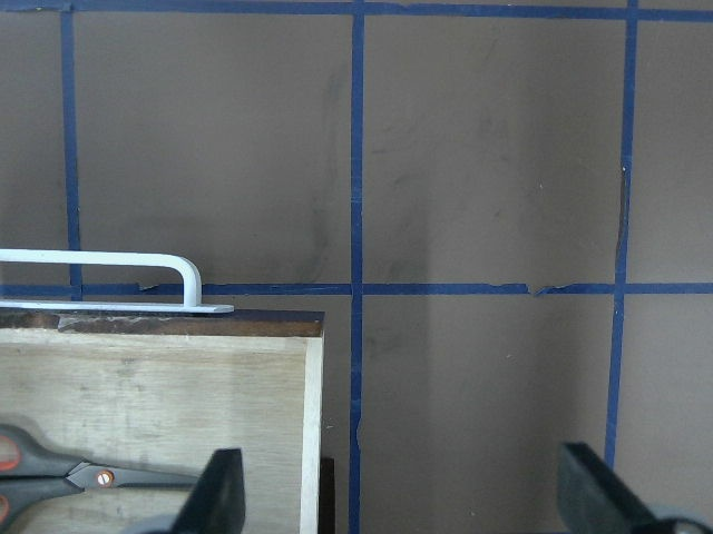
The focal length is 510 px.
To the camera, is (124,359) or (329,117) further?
(329,117)

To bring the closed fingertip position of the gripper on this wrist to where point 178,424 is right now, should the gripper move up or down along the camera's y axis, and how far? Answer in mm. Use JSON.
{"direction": "down", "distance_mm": 48}

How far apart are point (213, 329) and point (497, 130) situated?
0.305m

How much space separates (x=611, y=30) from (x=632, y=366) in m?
0.304

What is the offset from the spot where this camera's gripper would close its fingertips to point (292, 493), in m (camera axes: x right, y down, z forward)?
(-0.059, 0.096, 0.189)

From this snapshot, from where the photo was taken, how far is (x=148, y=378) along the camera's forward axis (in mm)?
343

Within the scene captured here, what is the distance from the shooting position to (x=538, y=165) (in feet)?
1.499

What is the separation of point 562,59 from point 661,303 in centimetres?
23.9

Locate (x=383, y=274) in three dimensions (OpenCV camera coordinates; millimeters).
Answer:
(19, 10, 461)

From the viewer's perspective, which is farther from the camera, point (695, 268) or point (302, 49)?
point (695, 268)

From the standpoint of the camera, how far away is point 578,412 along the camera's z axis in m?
0.482

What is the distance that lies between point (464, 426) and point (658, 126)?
12.74 inches

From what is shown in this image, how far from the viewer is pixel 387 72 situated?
443mm

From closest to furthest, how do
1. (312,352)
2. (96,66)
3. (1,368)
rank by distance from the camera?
(312,352) → (1,368) → (96,66)

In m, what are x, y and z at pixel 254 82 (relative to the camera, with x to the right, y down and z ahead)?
(-0.092, -0.155, 0.440)

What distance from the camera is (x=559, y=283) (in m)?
0.469

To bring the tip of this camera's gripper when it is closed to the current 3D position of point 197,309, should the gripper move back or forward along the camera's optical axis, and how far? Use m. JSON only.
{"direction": "forward", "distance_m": 0.139}

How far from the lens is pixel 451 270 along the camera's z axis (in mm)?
463

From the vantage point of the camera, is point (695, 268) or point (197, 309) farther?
point (695, 268)

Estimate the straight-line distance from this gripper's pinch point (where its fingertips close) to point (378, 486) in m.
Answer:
0.353

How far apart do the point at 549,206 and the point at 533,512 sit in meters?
0.290

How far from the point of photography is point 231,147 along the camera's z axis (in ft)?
1.457

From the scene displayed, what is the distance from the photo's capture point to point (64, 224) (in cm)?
44.5

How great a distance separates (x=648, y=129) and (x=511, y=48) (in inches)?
5.63

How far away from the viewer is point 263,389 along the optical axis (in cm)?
34.7

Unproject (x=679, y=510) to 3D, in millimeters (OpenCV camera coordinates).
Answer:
(307, 240, 496)

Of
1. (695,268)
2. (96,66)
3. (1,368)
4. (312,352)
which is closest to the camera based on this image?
(312,352)
